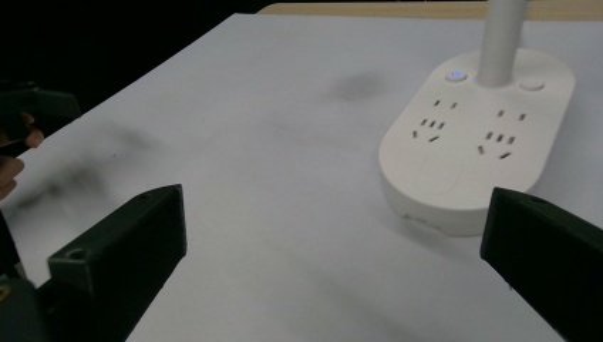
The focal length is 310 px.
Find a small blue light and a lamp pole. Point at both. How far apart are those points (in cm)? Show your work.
Small blue light: pixel (454, 73), depth ≈ 25.1 cm
Lamp pole: pixel (501, 39), depth ≈ 20.4 cm
Offset across the image ≈ 1.1 cm
Depth offset = 25.1 - 20.4 = 4.7 cm
Total distance = √(offset across the image² + depth offset²) = √(1.1² + 4.7²) = 4.8 cm
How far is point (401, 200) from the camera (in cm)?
19.6
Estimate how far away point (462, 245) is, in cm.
18.6
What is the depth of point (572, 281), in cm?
6.7
